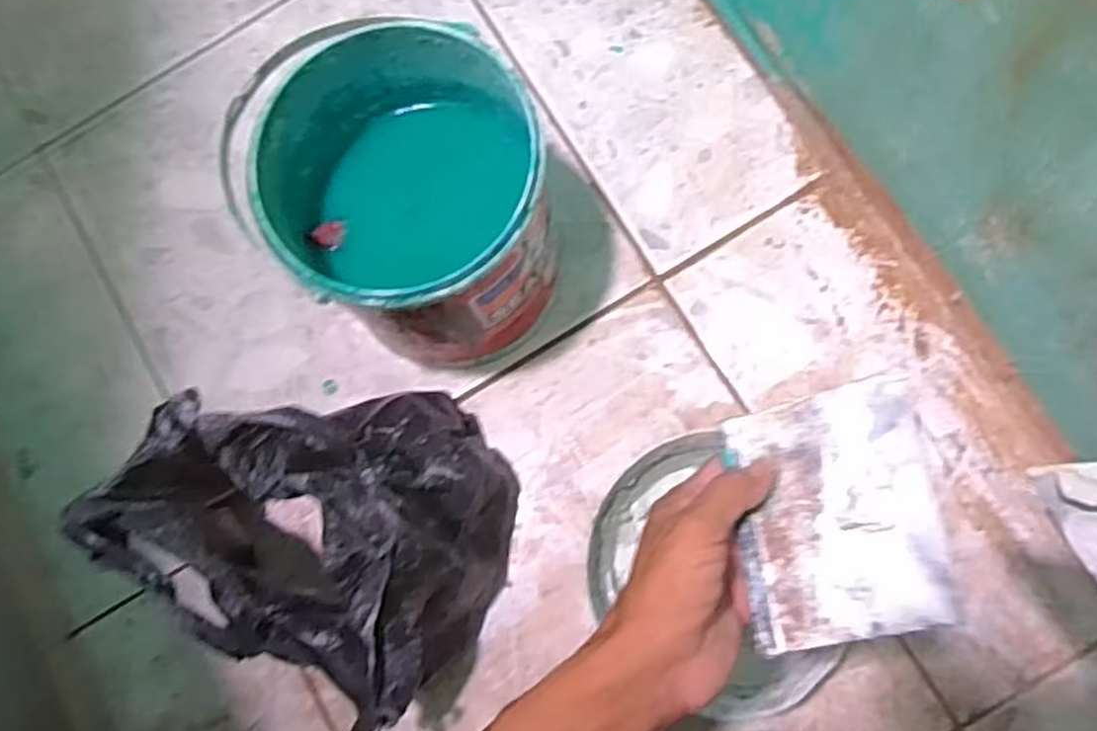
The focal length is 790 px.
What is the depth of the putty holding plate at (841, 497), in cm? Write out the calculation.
Opposite edges: (821, 392), (863, 641)
Physical size: about 11.9 cm
Apparent size = sqrt((863 - 821)^2 + (641 - 392)^2) = 253 px
Distance = focal length * physical size / apparent size = 790 * 11.9 / 253 = 37.2 cm
